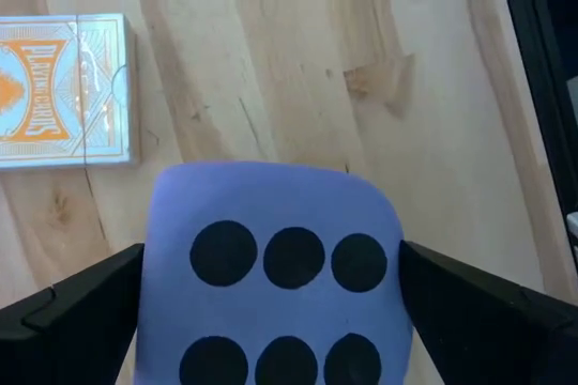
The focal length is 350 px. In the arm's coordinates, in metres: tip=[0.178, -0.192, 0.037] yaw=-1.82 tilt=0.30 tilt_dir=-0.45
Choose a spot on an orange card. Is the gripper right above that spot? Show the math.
Orange card: at (23, 91)
Spot straight below the gripper: (274, 256)
Gap right in the image ≈ -0.098 m
Gap up in the image ≈ 0.061 m
Image right, in the arm's axes = (cos(yaw), sin(yaw)) = (cos(-1.82), sin(-1.82)) = (-0.247, -0.969)
Image up, in the arm's axes = (-sin(yaw), cos(yaw)) = (0.969, -0.247)
Move = gap right × image right + gap up × image up = -0.098 × (-0.247, -0.969) + 0.061 × (0.969, -0.247) = (0.083, 0.080) m
Target = tip + move = (0.178, -0.192) + (0.083, 0.080) = (0.261, -0.112) m
Distance to move = √(0.083² + 0.080²) = 0.115 m
Lined up (within 0.02 m)? 0.115 ≥ 0.02, so no
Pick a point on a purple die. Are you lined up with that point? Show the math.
Purple die: at (272, 283)
Spot straight below the gripper: (274, 256)
Gap right in the image ≈ -0.003 m
Gap up in the image ≈ -0.006 m
Image right, in the arm's axes = (cos(yaw), sin(yaw)) = (cos(-1.82), sin(-1.82)) = (-0.247, -0.969)
Image up, in the arm's axes = (-sin(yaw), cos(yaw)) = (0.969, -0.247)
Move = gap right × image right + gap up × image up = -0.003 × (-0.247, -0.969) + (-0.006) × (0.969, -0.247) = (-0.005, 0.004) m
Target = tip + move = (0.178, -0.192) + (-0.005, 0.004) = (0.173, -0.188) m
Distance to move = √((-0.005)² + 0.004²) = 0.006 m
Lined up (within 0.02 m)? 0.006 < 0.02, so yes
